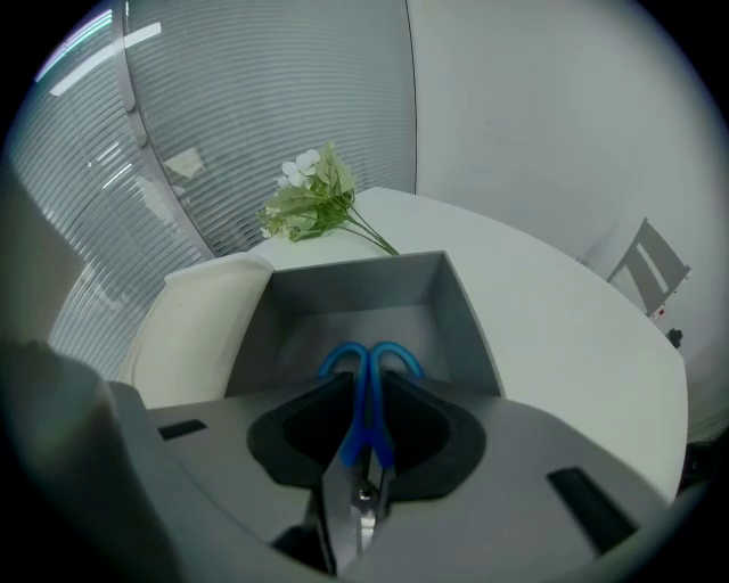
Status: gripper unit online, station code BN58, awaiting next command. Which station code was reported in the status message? BN58
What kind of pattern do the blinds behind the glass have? Thin horizontal stripes
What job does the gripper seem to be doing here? It seems to be moving a pair of scissors into or out of a grey box.
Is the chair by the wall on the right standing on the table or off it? Off the table
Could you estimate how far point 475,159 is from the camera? 69.0 cm
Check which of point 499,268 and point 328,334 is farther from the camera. Point 499,268
